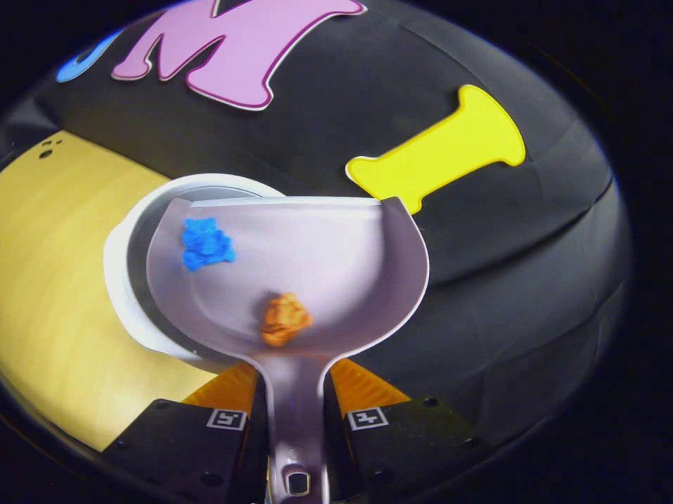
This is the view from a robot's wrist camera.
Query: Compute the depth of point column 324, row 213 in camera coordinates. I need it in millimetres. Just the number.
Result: 181
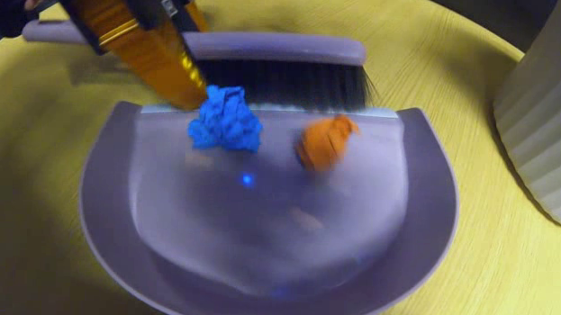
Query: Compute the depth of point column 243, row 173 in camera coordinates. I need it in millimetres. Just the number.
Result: 180
